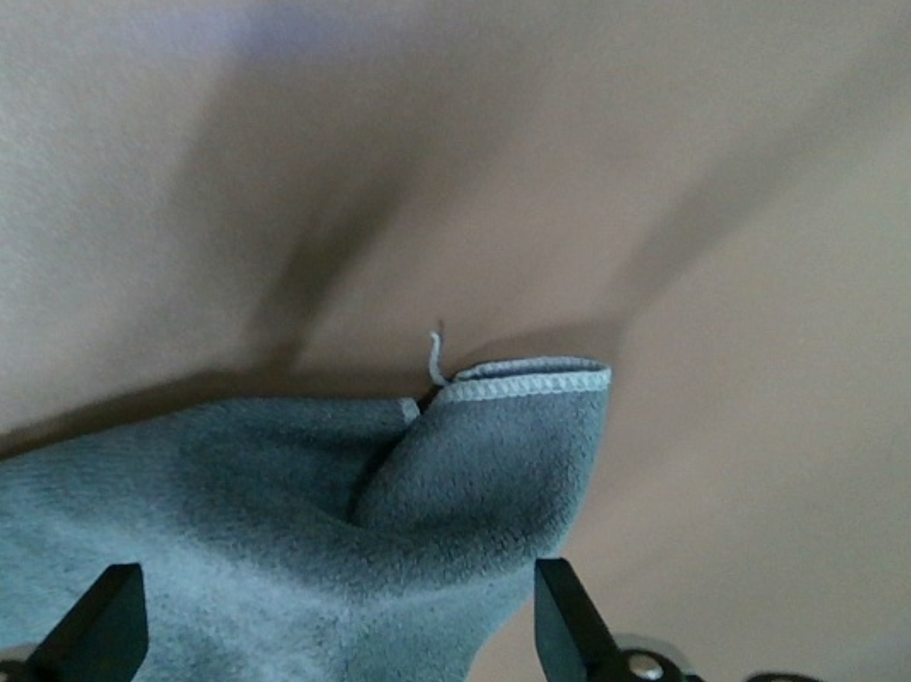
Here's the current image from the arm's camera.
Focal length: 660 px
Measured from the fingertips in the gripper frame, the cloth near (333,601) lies 0.3cm to the left, 1.1cm down and 0.4cm forward.
